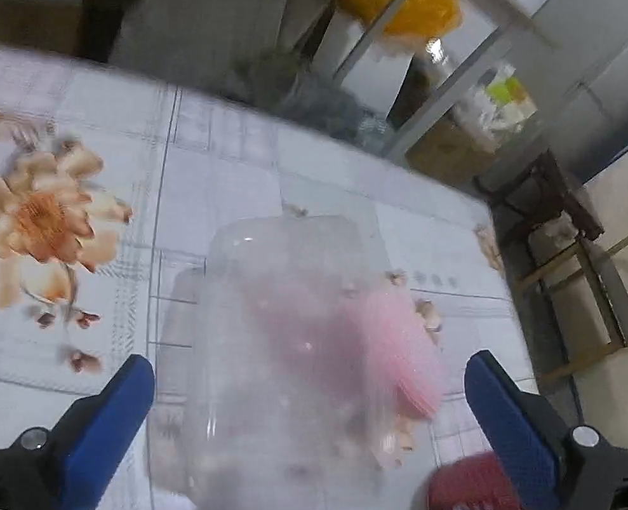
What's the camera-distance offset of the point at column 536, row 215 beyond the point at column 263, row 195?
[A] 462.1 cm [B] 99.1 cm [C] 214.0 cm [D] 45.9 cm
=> [B] 99.1 cm
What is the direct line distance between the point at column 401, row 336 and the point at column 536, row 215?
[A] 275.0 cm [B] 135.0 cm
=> [B] 135.0 cm
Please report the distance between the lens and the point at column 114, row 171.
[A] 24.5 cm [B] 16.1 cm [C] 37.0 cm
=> [A] 24.5 cm
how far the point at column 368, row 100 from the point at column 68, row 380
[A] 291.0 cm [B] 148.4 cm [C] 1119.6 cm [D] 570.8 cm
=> [B] 148.4 cm
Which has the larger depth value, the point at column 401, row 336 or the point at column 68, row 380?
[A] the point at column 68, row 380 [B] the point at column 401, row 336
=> [B] the point at column 401, row 336
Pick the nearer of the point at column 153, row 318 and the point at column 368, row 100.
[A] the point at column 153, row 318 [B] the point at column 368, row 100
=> [A] the point at column 153, row 318
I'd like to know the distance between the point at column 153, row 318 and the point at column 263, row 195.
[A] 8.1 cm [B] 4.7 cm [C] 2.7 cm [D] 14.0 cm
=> [D] 14.0 cm
